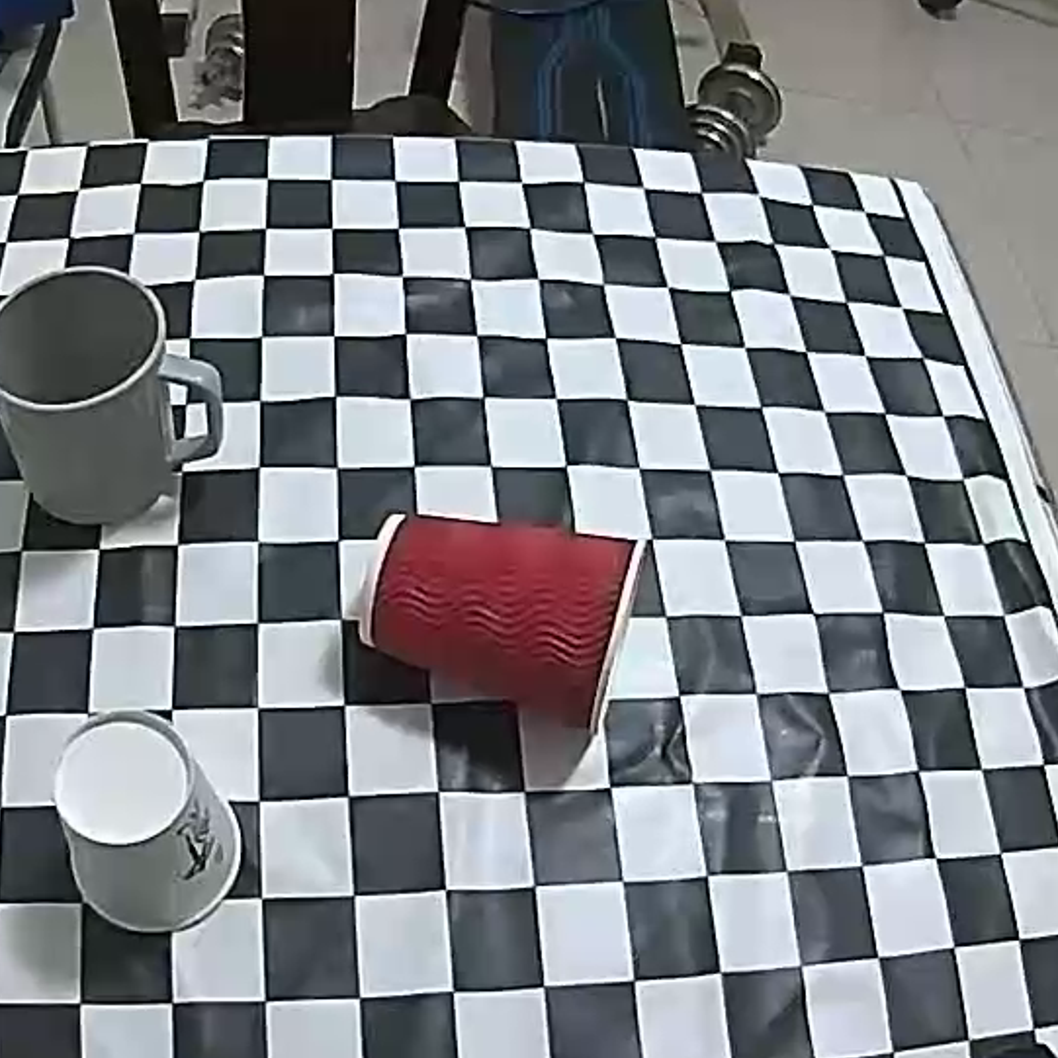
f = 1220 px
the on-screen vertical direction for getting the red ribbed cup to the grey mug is up
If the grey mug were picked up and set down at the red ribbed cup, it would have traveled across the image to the right.
